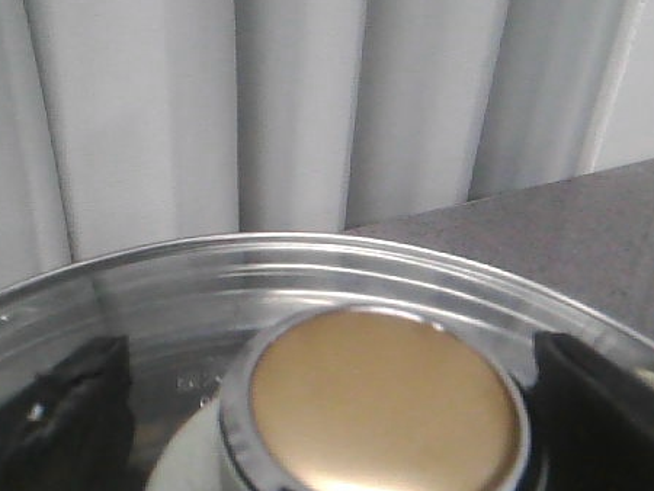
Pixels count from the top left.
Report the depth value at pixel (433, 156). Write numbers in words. Fifty-eight centimetres
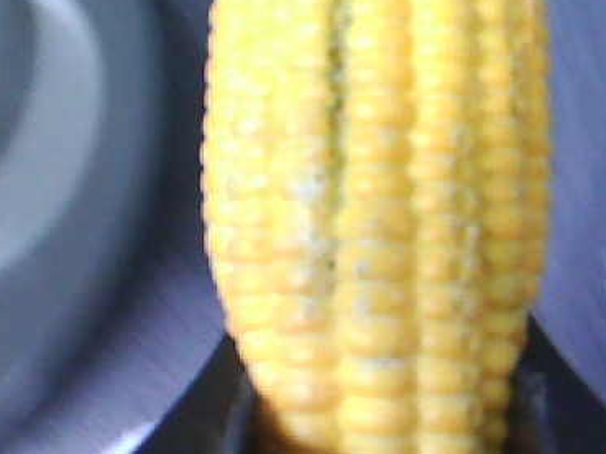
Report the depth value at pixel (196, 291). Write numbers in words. Twenty-eight centimetres
